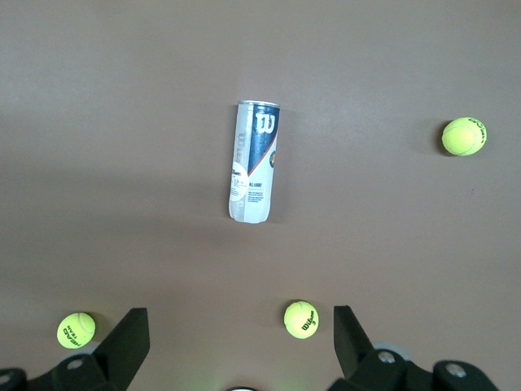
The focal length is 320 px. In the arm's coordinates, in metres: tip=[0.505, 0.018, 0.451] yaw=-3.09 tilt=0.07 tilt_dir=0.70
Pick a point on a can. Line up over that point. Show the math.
Can: at (254, 162)
Spot straight below the gripper: (265, 195)
Error right in the picture ≈ -0.019 m
Error up in the picture ≈ 0.058 m
Picture right, in the arm's axes = (cos(yaw), sin(yaw)) = (cos(-3.09), sin(-3.09)) = (-0.999, -0.052)
Picture up, in the arm's axes = (-sin(yaw), cos(yaw)) = (0.052, -0.999)
Move = error right × picture right + error up × picture up = -0.019 × (-0.999, -0.052) + 0.058 × (0.052, -0.999) = (0.022, -0.057) m
New position = tip + move = (0.505, 0.018) + (0.022, -0.057) = (0.527, -0.039) m
Distance to move = √(0.022² + (-0.057)²) = 0.061 m
Lined up before the move (within 0.02 m)? 0.061 ≥ 0.02, so no
